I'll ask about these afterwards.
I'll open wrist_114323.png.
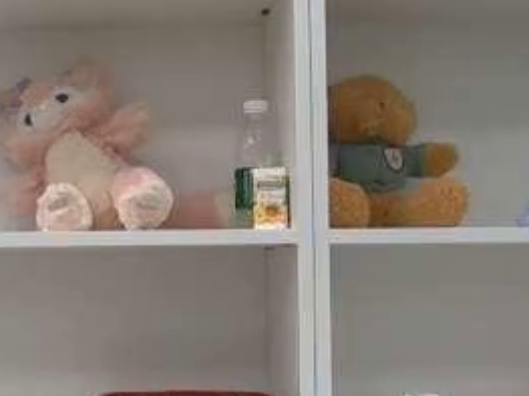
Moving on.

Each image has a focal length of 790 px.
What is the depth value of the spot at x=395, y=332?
Approximately 1218 mm
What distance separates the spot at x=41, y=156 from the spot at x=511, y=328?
Approximately 745 mm
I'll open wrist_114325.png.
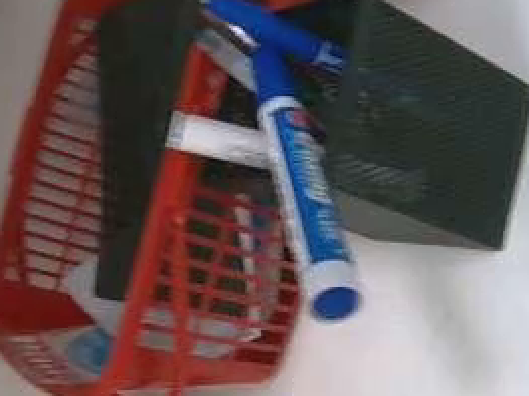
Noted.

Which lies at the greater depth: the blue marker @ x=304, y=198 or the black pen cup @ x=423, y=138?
The black pen cup
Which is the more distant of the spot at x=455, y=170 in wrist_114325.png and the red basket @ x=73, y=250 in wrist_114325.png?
The red basket @ x=73, y=250 in wrist_114325.png
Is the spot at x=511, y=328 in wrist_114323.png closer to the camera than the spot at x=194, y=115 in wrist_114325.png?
No
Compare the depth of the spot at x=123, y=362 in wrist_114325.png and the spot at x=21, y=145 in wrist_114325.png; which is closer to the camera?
The spot at x=123, y=362 in wrist_114325.png
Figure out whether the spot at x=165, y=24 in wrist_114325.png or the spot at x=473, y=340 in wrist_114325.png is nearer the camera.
The spot at x=473, y=340 in wrist_114325.png
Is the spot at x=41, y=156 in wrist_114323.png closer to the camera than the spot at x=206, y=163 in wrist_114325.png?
No
